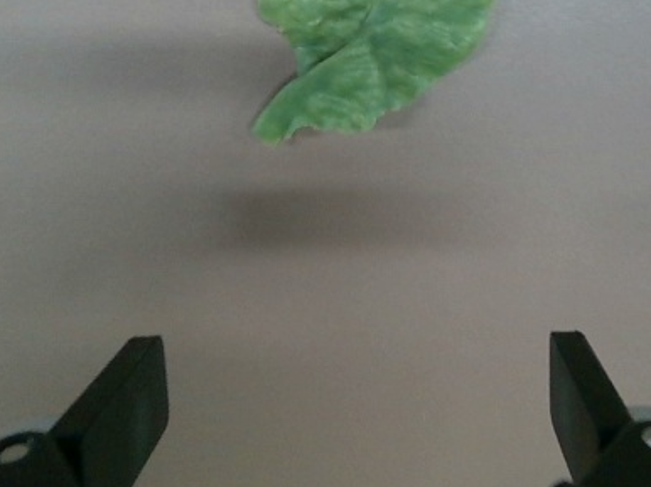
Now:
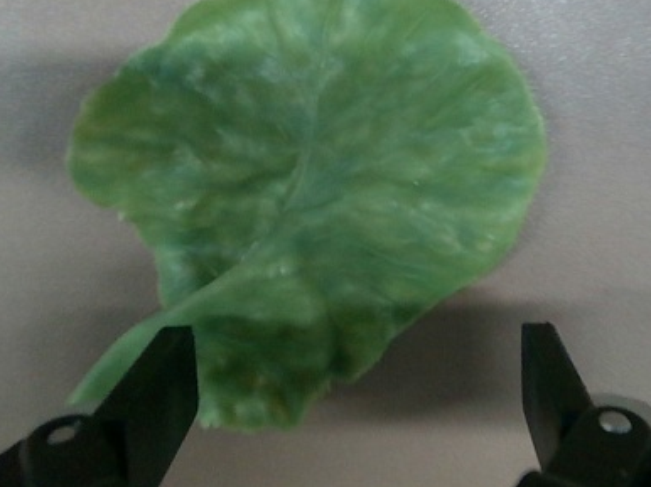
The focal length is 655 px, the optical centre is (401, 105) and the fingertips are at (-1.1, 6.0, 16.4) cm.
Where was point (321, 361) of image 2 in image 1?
[380, 101]
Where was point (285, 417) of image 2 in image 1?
[362, 127]
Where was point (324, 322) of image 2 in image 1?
[383, 83]
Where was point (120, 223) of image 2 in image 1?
[279, 33]
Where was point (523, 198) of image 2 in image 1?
[484, 19]
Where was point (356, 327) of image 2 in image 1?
[399, 86]
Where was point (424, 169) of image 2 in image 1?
[434, 6]
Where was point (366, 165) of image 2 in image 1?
[405, 4]
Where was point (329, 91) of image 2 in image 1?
out of view
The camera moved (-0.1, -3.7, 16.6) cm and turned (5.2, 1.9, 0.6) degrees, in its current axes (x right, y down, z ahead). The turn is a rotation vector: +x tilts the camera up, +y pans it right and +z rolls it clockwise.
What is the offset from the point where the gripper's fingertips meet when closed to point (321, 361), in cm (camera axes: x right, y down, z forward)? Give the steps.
Same point in image 1: (380, 101)
Lens distortion: small
With the camera's turn undone = (380, 101) rotated by (-5.2, -1.9, -0.6) degrees = (358, 161)
Shift in y = 161 - 361 = -200 px
Pixels from centre = 161 - 105 = 56 px
Depth = (focal length * move down - pixels from centre * move ahead) / shift = (655 * (-3.7) - 56 * 16.6) / (-200) = (-2423.5 - 929.6) / (-200) = -3353.1 / (-200) = 16.8 cm
Right of the camera = (x - centre x) * depth / focal length = (321 - 401) * 16.8 / 655 = -2.1 cm
Down from the camera = (y - centre y) * depth / focal length = (361 - 105) * 16.8 / 655 = 6.6 cm
Offset = (right, down, depth) - fingertips = (-2.1, 6.6, 16.8) - (-1.1, 6.0, 16.4) = (-1.0, 0.6, 0.4) cm
Would closing now pinch that exact spot? yes
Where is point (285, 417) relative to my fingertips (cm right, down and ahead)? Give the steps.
Same point in image 1: (362, 127)
Lens distortion: small
With the camera's turn undone = (362, 127) rotated by (-5.2, -1.9, -0.6) degrees = (340, 188)
Shift in y = 188 - 417 = -229 px
Pixels from centre = 188 - 105 = 83 px
Depth = (focal length * move down - pixels from centre * move ahead) / shift = (655 * (-3.7) - 83 * 16.6) / (-229) = (-2423.5 - 1377.8) / (-229) = -3801.3 / (-229) = 16.6 cm
Right of the camera = (x - centre x) * depth / focal length = (285 - 401) * 16.6 / 655 = -2.9 cm
Down from the camera = (y - centre y) * depth / focal length = (417 - 105) * 16.6 / 655 = 7.9 cm
Offset = (right, down, depth) - fingertips = (-2.9, 7.9, 16.6) - (-1.1, 6.0, 16.4) = (-1.8, 1.9, 0.2) cm
Would closing now pinch that exact spot? no
